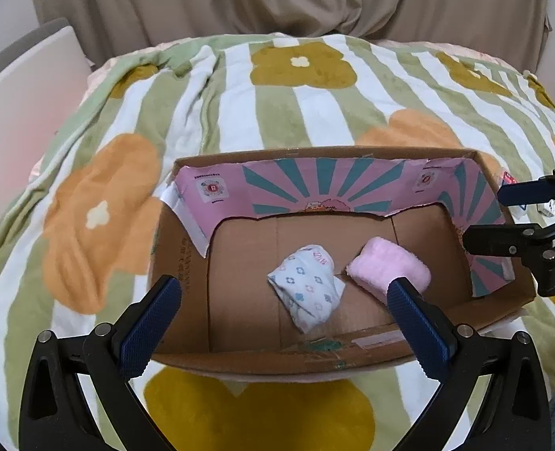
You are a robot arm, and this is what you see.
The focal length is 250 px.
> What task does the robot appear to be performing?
It appears to be packing bundled cloth items into a box or taking them out.
> Compute the depth of the point at [109, 176] in camera coordinates. Report lengths in millimeters. Answer in a sentence.
Seen from the camera, the point at [109, 176] lies at a depth of 332 mm.
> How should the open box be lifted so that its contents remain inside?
It should be kept level and supported from beneath on both sides.
> Let me know whether the point at [387, 124] is farther from the camera than 600 mm. Answer yes or no.
no
> whether the point at [463, 132] is farther from the viewer than the point at [269, 317]
Answer yes or no.
yes
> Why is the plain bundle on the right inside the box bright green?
It is pink, not green.
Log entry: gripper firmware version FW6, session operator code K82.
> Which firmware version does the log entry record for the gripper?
The log entry records firmware version FW6.
> Which is closer to where the photo was taken from, the point at [92, 325] or the blanket near [189, 96]? Answer in a sentence.
When the point at [92, 325] and the blanket near [189, 96] are compared by distance to the camera, the closer is the point at [92, 325].
